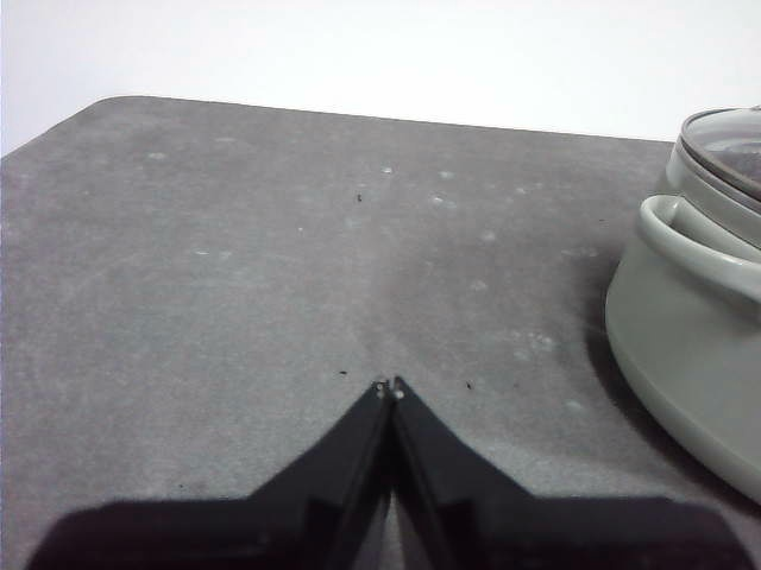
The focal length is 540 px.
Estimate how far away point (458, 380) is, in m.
0.316
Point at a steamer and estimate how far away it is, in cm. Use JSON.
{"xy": [690, 343], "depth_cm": 24.7}
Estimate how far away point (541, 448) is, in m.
0.278
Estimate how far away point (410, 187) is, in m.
0.553
